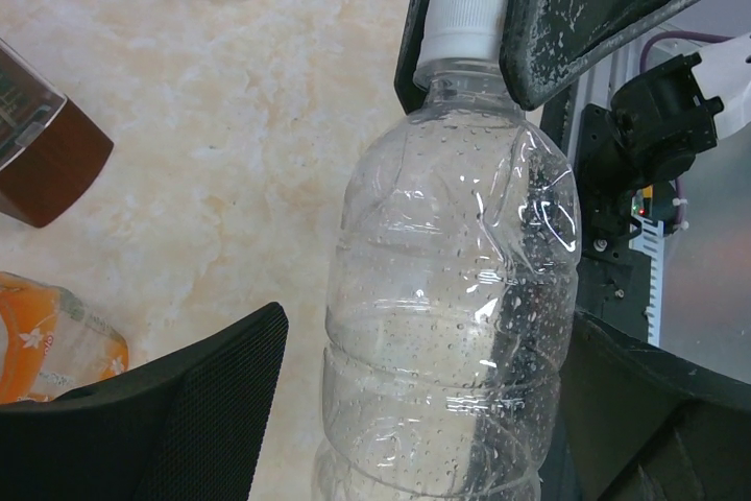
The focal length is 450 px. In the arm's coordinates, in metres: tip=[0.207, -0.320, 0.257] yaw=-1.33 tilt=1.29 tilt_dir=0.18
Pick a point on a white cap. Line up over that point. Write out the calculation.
White cap: pixel (462, 21)
Going straight down, the gripper lands at: (416, 309)
Error right in the image ≈ -0.006 m, after correcting for the viewing angle (in raw pixels, the point is right of the landing spot)
Error up in the image ≈ 0.043 m
Image right, in the arm's axes = (cos(yaw), sin(yaw)) = (cos(-1.33), sin(-1.33)) = (0.238, -0.971)
Image up, in the arm's axes = (-sin(yaw), cos(yaw)) = (0.971, 0.238)
Move = error right × image right + error up × image up = -0.006 × (0.238, -0.971) + 0.043 × (0.971, 0.238) = (0.040, 0.016) m
New position = tip + move = (0.207, -0.320) + (0.040, 0.016) = (0.247, -0.304) m
Length of the move = √(0.040² + 0.016²) = 0.043 m
Lined up to begin with (within 0.02 m)? 0.043 ≥ 0.02, so no
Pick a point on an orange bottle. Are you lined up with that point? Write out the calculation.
Orange bottle: pixel (45, 349)
Going straight down, the gripper lands at: (416, 309)
Error right in the image ≈ -0.164 m
Error up in the image ≈ 0.001 m
Image right, in the arm's axes = (cos(yaw), sin(yaw)) = (cos(-1.33), sin(-1.33)) = (0.238, -0.971)
Image up, in the arm's axes = (-sin(yaw), cos(yaw)) = (0.971, 0.238)
Move = error right × image right + error up × image up = -0.164 × (0.238, -0.971) + 0.001 × (0.971, 0.238) = (-0.038, 0.159) m
New position = tip + move = (0.207, -0.320) + (-0.038, 0.159) = (0.169, -0.161) m
Length of the move = √((-0.038)² + 0.159²) = 0.163 m
Lined up (within 0.02 m)? 0.163 ≥ 0.02, so no
